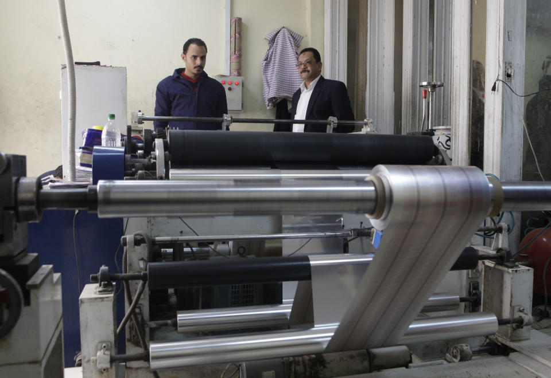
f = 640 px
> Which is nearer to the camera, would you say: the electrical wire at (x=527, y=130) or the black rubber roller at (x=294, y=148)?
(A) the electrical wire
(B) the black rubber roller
B
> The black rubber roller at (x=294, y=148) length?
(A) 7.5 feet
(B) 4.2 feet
B
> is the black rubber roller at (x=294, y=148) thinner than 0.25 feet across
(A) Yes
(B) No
B
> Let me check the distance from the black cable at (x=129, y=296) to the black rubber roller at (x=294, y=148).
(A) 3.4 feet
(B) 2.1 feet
A
